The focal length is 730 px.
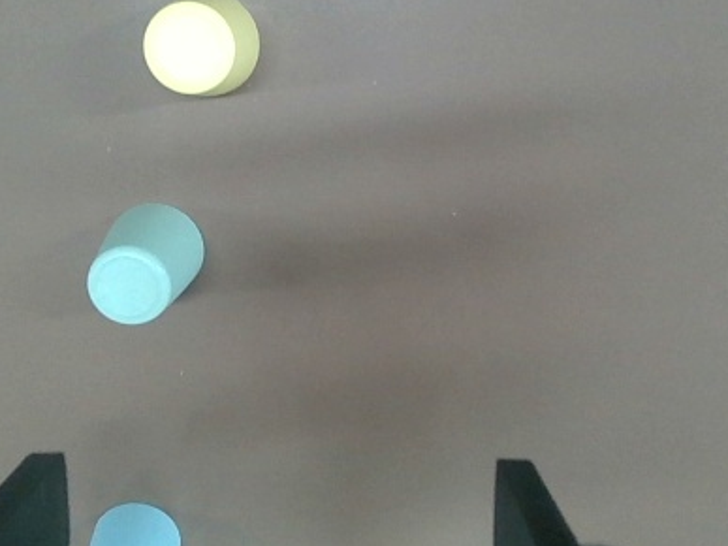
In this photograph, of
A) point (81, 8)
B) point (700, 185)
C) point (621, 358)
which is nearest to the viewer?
point (81, 8)

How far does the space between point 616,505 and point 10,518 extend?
62.1cm

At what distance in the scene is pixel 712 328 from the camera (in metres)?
0.61

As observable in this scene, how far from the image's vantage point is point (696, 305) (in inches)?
23.66

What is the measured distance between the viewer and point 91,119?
525 millimetres

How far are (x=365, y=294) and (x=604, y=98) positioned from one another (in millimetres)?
235

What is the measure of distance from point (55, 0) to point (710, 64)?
48.0 centimetres

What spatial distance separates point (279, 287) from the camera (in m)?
0.58

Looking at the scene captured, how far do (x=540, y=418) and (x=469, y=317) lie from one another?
0.371ft

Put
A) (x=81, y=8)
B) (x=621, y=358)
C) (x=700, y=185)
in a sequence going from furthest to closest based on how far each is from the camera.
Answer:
1. (x=621, y=358)
2. (x=700, y=185)
3. (x=81, y=8)

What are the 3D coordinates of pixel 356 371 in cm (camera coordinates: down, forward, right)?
(8.0, 60.5, -0.7)

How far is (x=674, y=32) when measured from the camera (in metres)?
0.53

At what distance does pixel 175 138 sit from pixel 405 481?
34.6cm

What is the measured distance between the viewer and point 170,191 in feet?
1.79

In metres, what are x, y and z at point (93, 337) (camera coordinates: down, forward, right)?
(0.052, 0.583, -0.218)

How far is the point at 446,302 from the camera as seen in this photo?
58.9cm

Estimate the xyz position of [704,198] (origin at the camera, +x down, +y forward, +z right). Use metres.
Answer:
(-0.058, 0.570, 0.264)

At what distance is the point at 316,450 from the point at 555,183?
295 millimetres

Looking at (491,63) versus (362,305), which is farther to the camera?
(362,305)

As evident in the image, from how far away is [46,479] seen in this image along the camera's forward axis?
0.462ft

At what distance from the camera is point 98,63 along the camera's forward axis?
1.676 ft

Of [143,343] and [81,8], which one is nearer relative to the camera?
[81,8]
